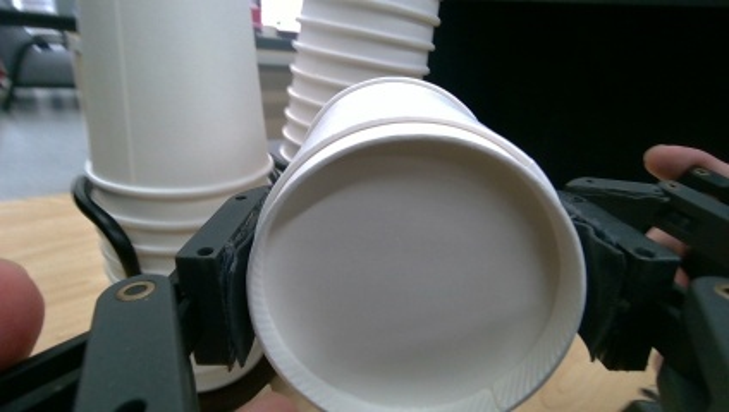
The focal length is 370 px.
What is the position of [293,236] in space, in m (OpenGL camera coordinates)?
(-0.014, -0.006, -0.075)

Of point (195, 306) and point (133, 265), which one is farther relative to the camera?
point (133, 265)

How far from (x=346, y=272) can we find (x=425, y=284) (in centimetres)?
1.7

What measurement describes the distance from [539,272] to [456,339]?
0.87 inches

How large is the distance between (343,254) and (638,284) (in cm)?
5.7

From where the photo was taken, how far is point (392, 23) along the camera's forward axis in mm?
198

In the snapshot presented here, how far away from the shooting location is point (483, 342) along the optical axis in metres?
0.080

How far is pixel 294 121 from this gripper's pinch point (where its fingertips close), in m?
0.143

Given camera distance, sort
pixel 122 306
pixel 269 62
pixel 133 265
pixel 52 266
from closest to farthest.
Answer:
pixel 122 306 → pixel 133 265 → pixel 52 266 → pixel 269 62

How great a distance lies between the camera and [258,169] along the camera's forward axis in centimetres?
18.9

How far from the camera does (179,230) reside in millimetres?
166

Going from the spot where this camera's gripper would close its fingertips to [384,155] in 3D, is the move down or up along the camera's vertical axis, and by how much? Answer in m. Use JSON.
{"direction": "up", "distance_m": 0.017}

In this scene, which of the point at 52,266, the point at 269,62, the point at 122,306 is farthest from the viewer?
the point at 269,62

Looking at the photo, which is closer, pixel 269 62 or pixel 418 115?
pixel 418 115

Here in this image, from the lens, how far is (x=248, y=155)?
0.180 meters

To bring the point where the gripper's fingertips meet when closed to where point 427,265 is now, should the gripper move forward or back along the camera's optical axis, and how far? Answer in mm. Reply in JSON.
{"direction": "back", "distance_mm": 37}

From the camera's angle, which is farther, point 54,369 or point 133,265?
point 133,265

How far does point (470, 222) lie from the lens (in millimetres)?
74

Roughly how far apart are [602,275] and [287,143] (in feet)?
0.659

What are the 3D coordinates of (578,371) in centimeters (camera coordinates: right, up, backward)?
(16.4, -12.7, -28.3)

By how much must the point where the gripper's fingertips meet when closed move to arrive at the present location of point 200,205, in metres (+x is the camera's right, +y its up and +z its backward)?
(-0.083, 0.008, -0.053)

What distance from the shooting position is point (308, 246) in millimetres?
76

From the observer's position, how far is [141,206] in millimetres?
160

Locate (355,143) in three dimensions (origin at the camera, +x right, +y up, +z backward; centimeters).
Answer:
(-0.2, 1.1, -6.7)

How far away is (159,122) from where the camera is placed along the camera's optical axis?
5.98 inches

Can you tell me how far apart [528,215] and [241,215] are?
63 mm

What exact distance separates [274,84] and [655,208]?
5.775 feet
